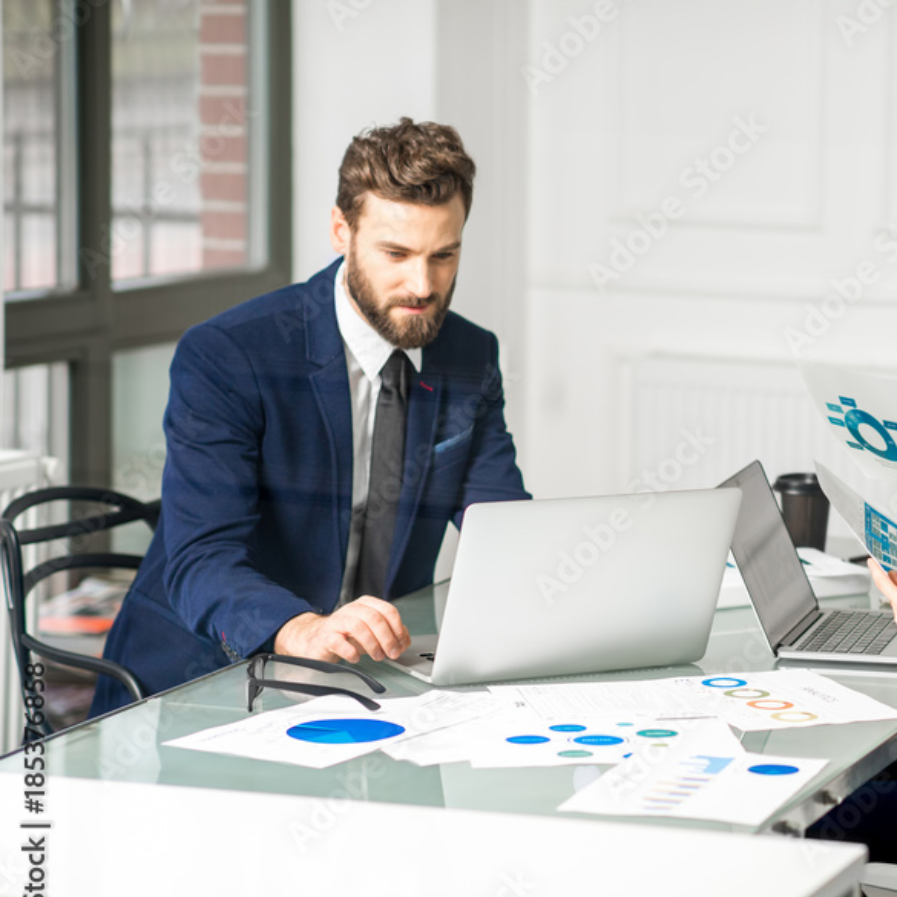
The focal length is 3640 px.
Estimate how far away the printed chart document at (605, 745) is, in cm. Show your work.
Endpoints: (474, 747), (736, 738)
True size ≈ 32.4 cm
Size in pixels = √((736 - 474)² + (747 - 738)²) = 262 px
Depth = focal length · true size / size in pixels = 3640 · 32.4 / 262 = 450.1 cm
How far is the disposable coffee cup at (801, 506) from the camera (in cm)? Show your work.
Endpoints: (797, 472), (821, 550)
True size ≈ 12.1 cm
Size in pixels = √((821 - 797)² + (550 - 472)²) = 82 px
Depth = focal length · true size / size in pixels = 3640 · 12.1 / 82 = 537.1 cm
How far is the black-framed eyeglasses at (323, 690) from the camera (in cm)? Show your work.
Endpoints: (247, 688), (385, 688)
True size ≈ 17.5 cm
Size in pixels = 385 - 247 = 138 px
Depth = focal length · true size / size in pixels = 3640 · 17.5 / 138 = 461.6 cm
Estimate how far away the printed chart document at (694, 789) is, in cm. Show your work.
Endpoints: (560, 811), (828, 760)
True size ≈ 32.6 cm
Size in pixels = √((828 - 560)² + (811 - 760)²) = 273 px
Depth = focal length · true size / size in pixels = 3640 · 32.6 / 273 = 434.7 cm
